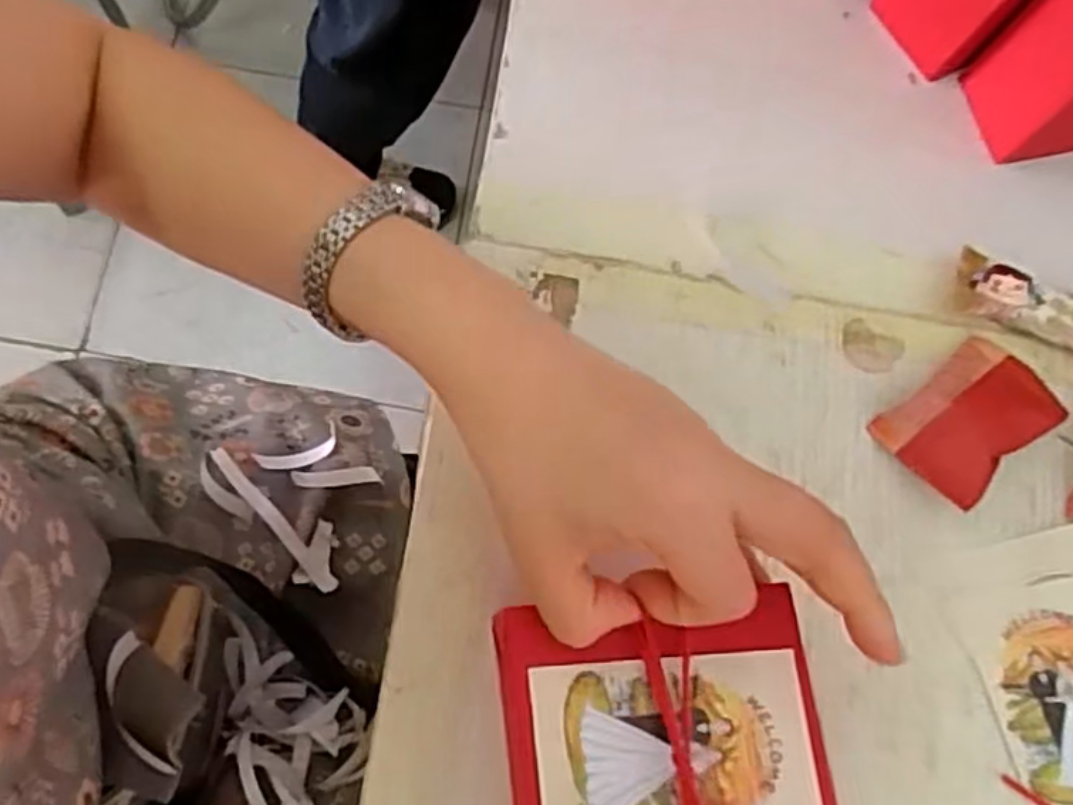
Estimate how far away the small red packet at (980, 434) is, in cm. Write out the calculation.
Opposite edges: (911, 474), (1026, 364)
Actual size: about 6.5 cm
Size in pixels = sqrt((1026 - 911)^2 + (474 - 364)^2) = 159 px
Focal length: about 880 px
Depth = focal length * actual size / size in pixels = 880 * 6.5 / 159 = 36.0 cm
